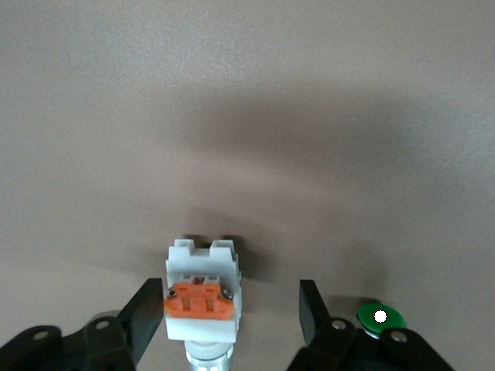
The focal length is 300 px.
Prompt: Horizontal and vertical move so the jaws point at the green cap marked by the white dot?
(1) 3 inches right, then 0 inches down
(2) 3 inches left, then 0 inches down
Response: (1)

